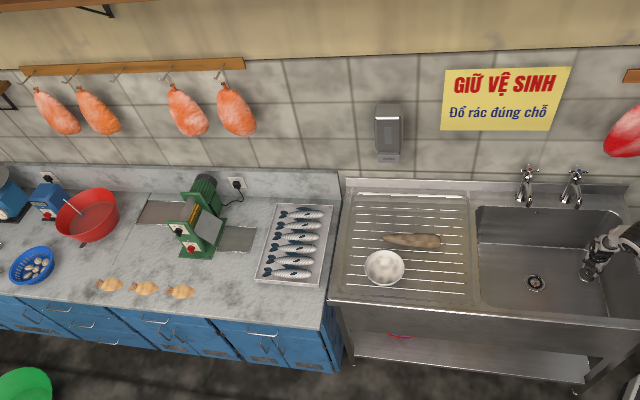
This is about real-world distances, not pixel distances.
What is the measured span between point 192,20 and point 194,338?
155.6 centimetres

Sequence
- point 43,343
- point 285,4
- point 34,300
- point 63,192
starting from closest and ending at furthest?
point 285,4 → point 34,300 → point 63,192 → point 43,343

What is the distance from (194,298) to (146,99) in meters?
0.913

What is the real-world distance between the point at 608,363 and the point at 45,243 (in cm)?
277.4

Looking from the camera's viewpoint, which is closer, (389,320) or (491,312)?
(491,312)

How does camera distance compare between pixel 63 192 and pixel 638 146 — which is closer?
pixel 638 146

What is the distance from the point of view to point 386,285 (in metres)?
1.619

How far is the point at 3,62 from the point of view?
5.932 ft

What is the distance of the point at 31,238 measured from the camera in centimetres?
227.3

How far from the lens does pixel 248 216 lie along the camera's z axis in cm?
213.8

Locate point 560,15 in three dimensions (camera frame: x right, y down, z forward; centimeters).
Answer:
(73.3, -56.2, 126.3)

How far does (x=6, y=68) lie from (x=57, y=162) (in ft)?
2.045

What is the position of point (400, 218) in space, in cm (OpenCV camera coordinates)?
(36.4, 8.4, 187.3)

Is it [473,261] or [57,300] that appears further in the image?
[57,300]

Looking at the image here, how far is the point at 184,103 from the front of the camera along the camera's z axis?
1678 mm

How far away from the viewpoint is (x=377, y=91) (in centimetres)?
158.7

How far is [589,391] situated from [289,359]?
154.3cm

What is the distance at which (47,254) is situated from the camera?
216.3cm

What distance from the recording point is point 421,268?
1701 mm

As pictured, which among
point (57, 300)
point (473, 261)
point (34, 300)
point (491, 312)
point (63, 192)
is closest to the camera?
point (491, 312)

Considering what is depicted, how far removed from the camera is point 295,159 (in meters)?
1.969

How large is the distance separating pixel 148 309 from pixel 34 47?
1.209 metres

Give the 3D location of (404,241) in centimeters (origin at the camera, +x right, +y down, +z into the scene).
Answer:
(35.6, 17.5, 174.4)
